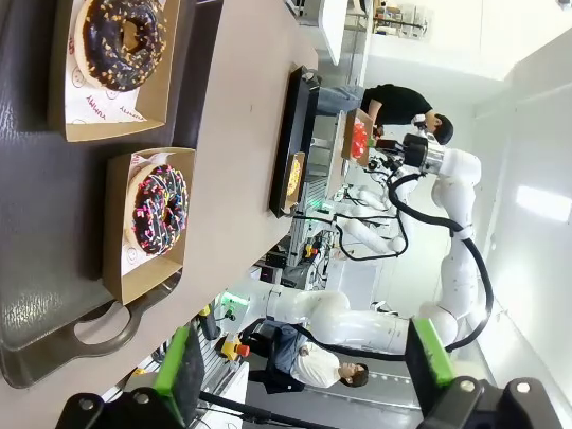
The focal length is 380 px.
Operator: I'd like the distance from the camera to the spot at pixel (72, 308).
A. 0.15 meters B. 0.65 meters C. 0.31 meters D. 1.36 meters
Robot: C
Operator: As seen in the photo, which lies farther from the camera: the spot at pixel (275, 3) or the spot at pixel (99, 386)?
A. the spot at pixel (275, 3) B. the spot at pixel (99, 386)
Robot: A
Operator: In terms of depth, which comes first from the camera: the spot at pixel (242, 325) or the spot at pixel (476, 107)?
A. the spot at pixel (242, 325) B. the spot at pixel (476, 107)
Robot: A
Operator: how far away is the spot at pixel (514, 17) from the spot at pixel (476, 107)
A. 1.98 meters B. 0.97 meters C. 1.38 meters
Robot: C
